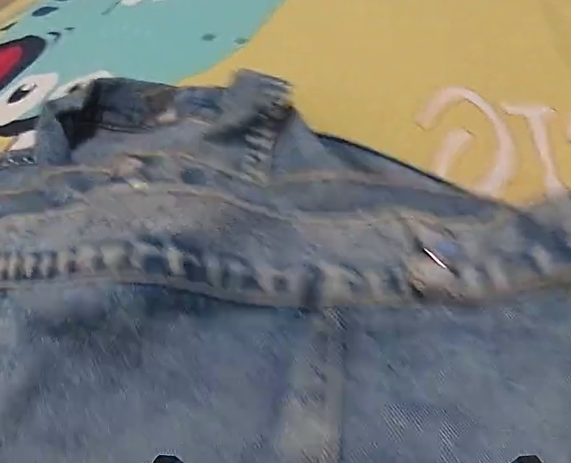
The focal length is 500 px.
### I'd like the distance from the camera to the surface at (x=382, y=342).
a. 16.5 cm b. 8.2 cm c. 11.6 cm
a. 16.5 cm

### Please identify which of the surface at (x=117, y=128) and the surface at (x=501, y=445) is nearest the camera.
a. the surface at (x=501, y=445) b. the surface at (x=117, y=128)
a. the surface at (x=501, y=445)

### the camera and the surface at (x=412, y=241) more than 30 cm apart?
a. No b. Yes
a. No

